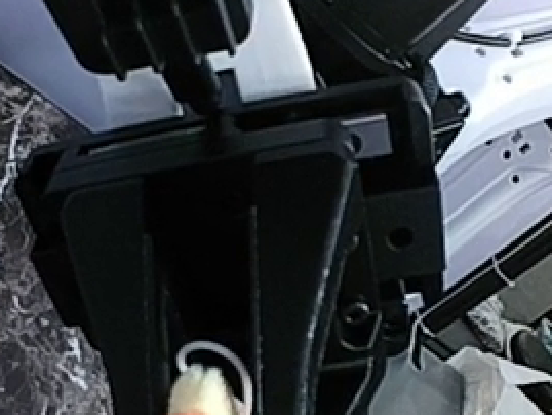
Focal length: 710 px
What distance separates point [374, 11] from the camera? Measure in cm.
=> From where the picture was taken, point [374, 11] is about 20.9 centimeters away.
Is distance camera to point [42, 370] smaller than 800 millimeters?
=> Yes.
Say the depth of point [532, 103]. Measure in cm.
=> From where the picture was taken, point [532, 103] is about 35.1 centimeters away.
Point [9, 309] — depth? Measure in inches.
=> The range from the camera to point [9, 309] is 18.7 inches.
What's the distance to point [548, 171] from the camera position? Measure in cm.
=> Seen from the camera, point [548, 171] lies at a depth of 51.0 centimeters.
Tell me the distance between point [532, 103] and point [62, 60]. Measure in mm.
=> The actual distance between point [532, 103] and point [62, 60] is close to 510 millimeters.
